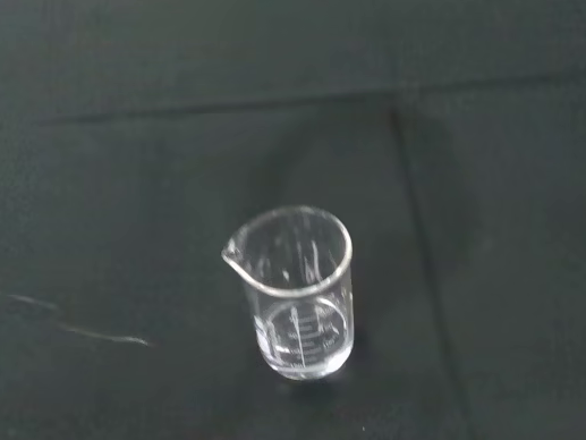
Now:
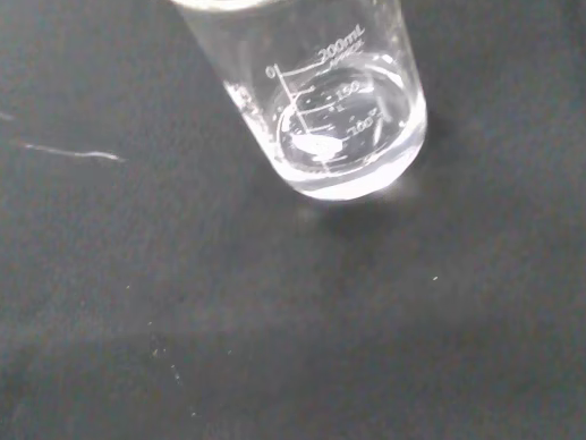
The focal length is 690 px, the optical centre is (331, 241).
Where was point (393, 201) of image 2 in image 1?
[335, 381]
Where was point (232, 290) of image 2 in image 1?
[240, 434]
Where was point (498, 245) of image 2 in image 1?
[395, 410]
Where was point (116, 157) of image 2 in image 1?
[147, 340]
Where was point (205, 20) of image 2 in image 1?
[261, 292]
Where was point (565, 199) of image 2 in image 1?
[429, 385]
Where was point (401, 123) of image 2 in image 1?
[343, 337]
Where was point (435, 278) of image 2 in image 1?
[363, 428]
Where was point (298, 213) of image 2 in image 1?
[279, 387]
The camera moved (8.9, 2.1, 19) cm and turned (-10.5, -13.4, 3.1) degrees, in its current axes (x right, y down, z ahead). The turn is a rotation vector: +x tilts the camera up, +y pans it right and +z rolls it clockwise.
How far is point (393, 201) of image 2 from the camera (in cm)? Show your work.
Same point in image 1: (335, 381)
Lens distortion: small
Without the rotation = (335, 381) rotated by (10.5, 13.4, -3.1) degrees = (503, 250)
Disparity in x = 503 - 393 = 110 px
Pixels from centre = 503 - 331 = 172 px
Depth = (focal length · move right - pixels from centre · move ahead) / disparity = (690 · 8.9 - 172 · 19) / 110 = (6141 - 3268) / 110 = 2873 / 110 = 26.1 cm
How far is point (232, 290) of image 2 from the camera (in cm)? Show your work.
Same point in image 1: (240, 434)
Lens distortion: small
Without the rotation = (240, 434) rotated by (10.5, 13.4, -3.1) degrees = (410, 302)
Disparity in x = 410 - 232 = 178 px
Pixels from centre = 410 - 331 = 79 px
Depth = (focal length · move right - pixels from centre · move ahead) / disparity = (690 · 8.9 - 79 · 19) / 178 = (6141 - 1501) / 178 = 4640 / 178 = 26.1 cm
